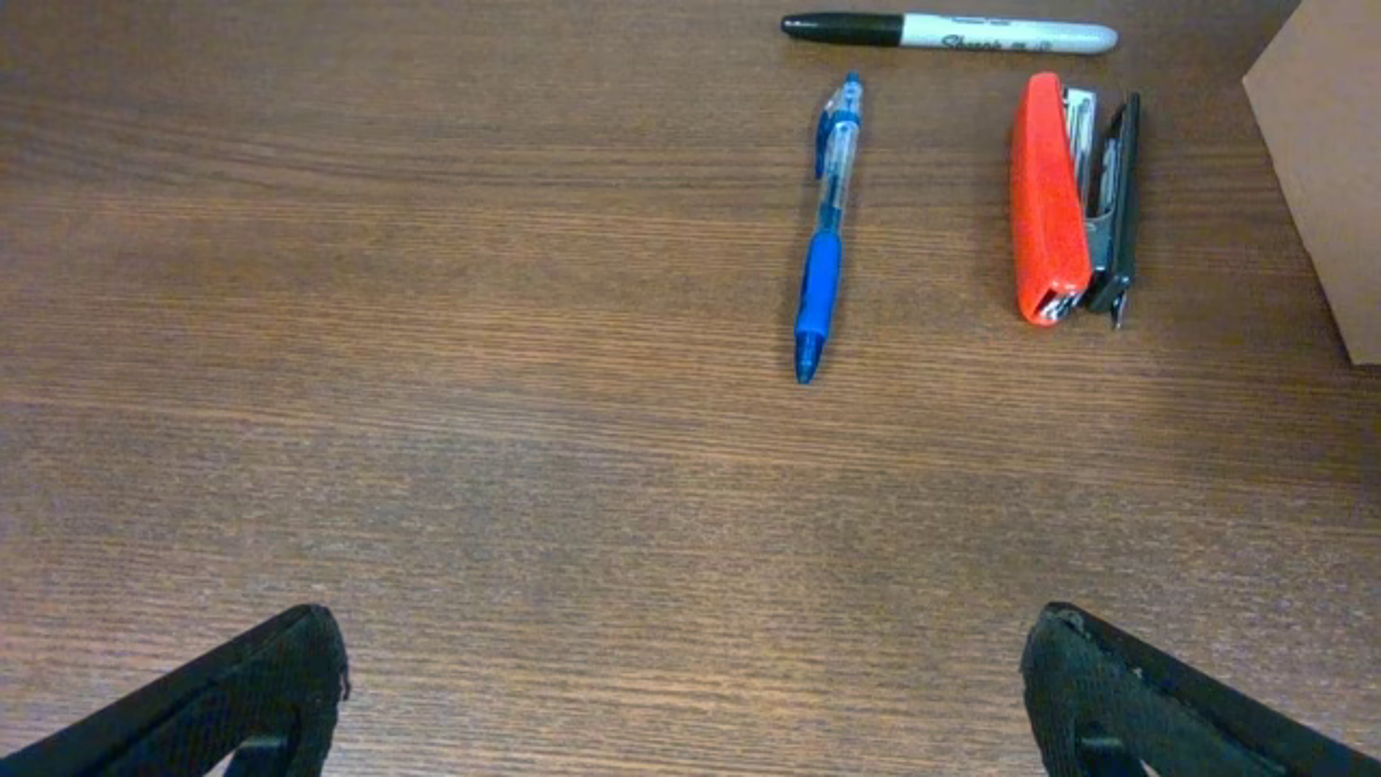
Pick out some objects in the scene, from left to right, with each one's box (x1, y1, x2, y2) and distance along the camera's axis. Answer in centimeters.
1. black marker: [781, 13, 1118, 54], 29.4 cm
2. blue pen: [794, 73, 863, 384], 26.8 cm
3. red stapler: [1010, 73, 1139, 328], 22.8 cm

